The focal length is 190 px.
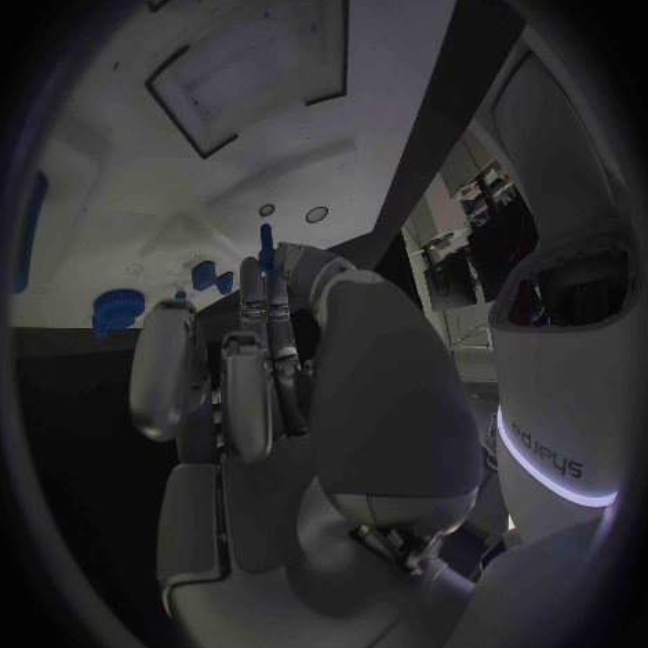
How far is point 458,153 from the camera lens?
0.657 m

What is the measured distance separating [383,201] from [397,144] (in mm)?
80

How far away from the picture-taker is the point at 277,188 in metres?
0.113

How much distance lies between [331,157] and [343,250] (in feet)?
0.653

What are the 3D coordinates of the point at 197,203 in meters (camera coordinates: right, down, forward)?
(-0.083, -0.065, 0.096)

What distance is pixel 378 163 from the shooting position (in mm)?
129

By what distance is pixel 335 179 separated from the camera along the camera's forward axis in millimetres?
127

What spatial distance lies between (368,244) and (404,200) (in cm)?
11.5

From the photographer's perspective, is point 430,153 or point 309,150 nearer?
point 309,150

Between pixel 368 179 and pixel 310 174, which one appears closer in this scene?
pixel 310 174

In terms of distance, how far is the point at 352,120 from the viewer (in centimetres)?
8.5

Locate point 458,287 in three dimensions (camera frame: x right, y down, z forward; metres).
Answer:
(1.100, -0.240, 1.281)

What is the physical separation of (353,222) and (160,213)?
198 mm

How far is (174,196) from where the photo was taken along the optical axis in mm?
80

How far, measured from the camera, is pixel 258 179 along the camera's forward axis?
10.2cm

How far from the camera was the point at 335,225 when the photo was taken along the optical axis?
20.0cm

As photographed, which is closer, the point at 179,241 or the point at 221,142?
the point at 221,142
